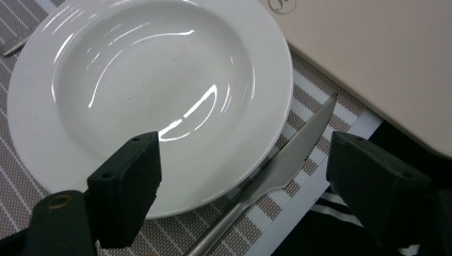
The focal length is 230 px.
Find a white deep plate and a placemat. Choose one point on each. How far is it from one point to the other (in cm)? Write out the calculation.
White deep plate: pixel (149, 80), depth ≈ 20.4 cm
Placemat: pixel (313, 107), depth ≈ 20.1 cm
Offset in the image plane ≈ 14.6 cm
Depth offset = 20.4 - 20.1 = 0.3 cm
Straight-line distance = √(offset in the image plane² + depth offset²) = √(14.6² + 0.3²) = 14.6 cm
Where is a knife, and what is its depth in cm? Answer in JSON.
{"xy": [288, 160], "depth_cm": 18.4}
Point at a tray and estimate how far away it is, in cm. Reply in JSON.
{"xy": [374, 64], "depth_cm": 21.4}
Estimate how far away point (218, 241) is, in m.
0.17
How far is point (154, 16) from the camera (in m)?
0.21
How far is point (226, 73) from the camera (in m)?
0.20
